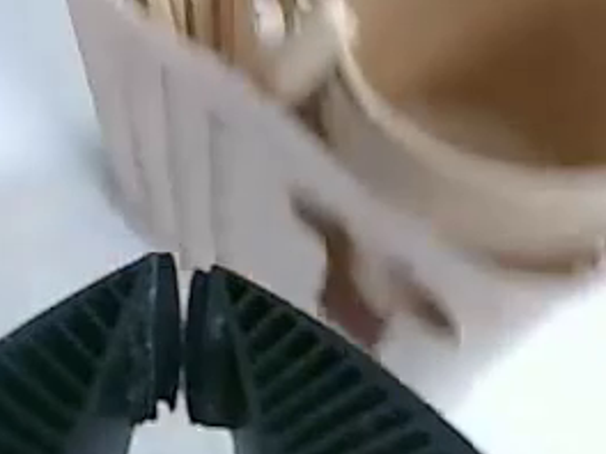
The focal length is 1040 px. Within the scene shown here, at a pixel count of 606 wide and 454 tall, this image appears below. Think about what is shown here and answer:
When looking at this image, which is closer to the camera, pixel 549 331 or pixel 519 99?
pixel 519 99

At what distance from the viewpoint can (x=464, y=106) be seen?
26.6 centimetres

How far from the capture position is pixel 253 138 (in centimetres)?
23.0

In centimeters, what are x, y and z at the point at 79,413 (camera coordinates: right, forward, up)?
(-2.2, 10.2, -1.8)

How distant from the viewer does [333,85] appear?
201 millimetres

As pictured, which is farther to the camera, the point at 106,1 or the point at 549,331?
the point at 549,331

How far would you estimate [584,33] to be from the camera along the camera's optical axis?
234 mm

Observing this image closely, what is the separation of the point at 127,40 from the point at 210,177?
50mm

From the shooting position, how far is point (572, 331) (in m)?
0.363

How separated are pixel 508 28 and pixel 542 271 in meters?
0.062

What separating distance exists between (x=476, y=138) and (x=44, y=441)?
186 mm

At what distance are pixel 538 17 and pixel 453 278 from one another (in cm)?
6.5

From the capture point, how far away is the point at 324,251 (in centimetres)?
25.4

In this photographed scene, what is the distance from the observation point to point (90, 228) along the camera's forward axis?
0.361 meters

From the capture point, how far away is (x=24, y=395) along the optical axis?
103 mm

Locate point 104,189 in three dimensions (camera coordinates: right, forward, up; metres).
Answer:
(-0.070, 0.366, 0.013)

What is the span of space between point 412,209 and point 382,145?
19 mm

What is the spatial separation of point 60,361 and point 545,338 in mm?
273

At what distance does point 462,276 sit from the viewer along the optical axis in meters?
0.216

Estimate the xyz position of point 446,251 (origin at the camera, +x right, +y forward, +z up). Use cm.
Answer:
(2.8, 20.8, -0.4)
